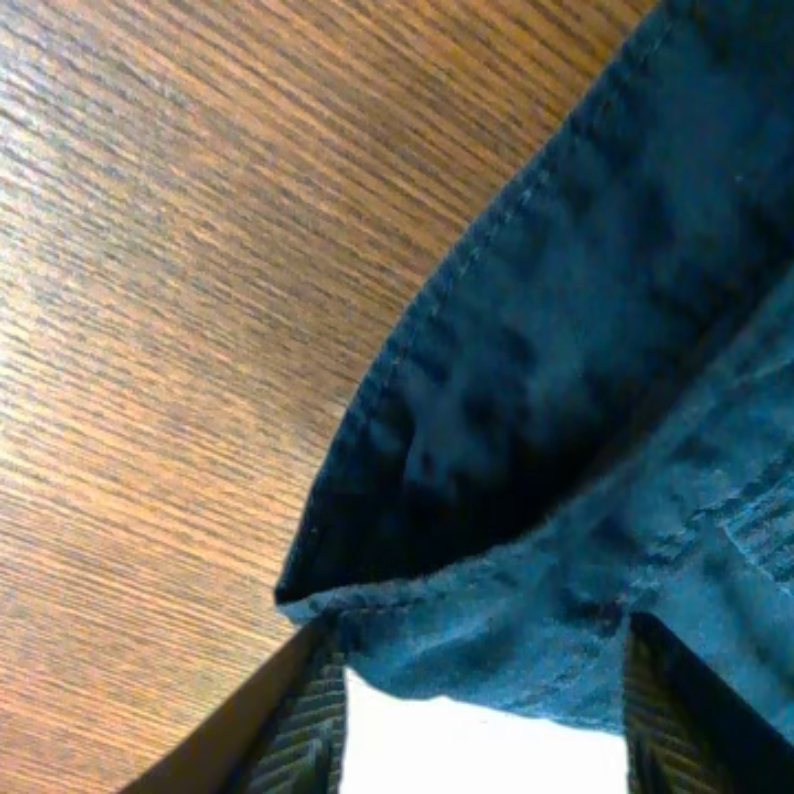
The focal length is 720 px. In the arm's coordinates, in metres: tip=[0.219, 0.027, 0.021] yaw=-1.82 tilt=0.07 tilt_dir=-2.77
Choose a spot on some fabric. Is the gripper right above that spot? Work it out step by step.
Fabric: pixel (775, 404)
Spot straight below the gripper: (479, 550)
Offset right in the picture ≈ 0.041 m
Offset up in the picture ≈ 0.027 m
Picture right, in the arm's axes = (cos(yaw), sin(yaw)) = (cos(-1.82), sin(-1.82)) = (-0.247, -0.969)
Picture up, in the arm's axes = (-sin(yaw), cos(yaw)) = (0.969, -0.247)
Move = offset right · picture right + offset up · picture up = 0.041 · (-0.247, -0.969) + 0.027 · (0.969, -0.247) = (0.016, -0.046) m
Target = tip + move = (0.219, 0.027) + (0.016, -0.046) = (0.235, -0.019) m
Distance to move = √(0.016² + (-0.046)²) = 0.049 m
Lined up (within 0.02 m)? 0.049 ≥ 0.02, so no
